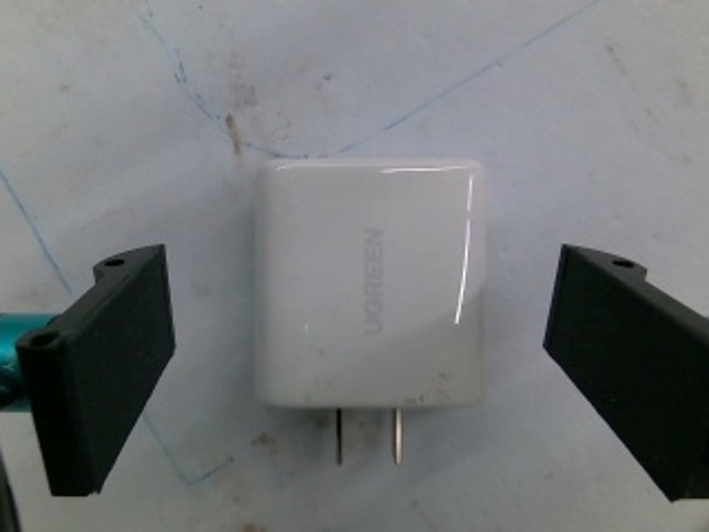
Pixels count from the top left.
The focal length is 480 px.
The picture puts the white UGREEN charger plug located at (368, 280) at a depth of 9.3 cm.
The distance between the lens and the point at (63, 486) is 6.4 cm.
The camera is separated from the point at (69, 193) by 11.6 cm.
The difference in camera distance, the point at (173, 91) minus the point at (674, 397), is 4.6 cm.
